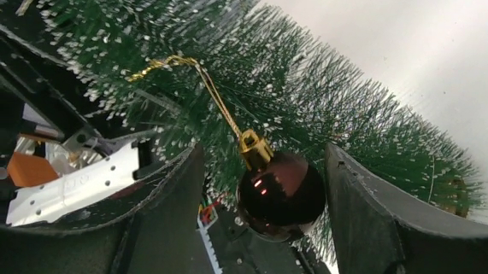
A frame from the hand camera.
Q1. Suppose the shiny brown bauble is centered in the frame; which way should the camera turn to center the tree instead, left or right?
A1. left

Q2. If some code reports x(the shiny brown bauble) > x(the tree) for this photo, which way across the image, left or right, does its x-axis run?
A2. right

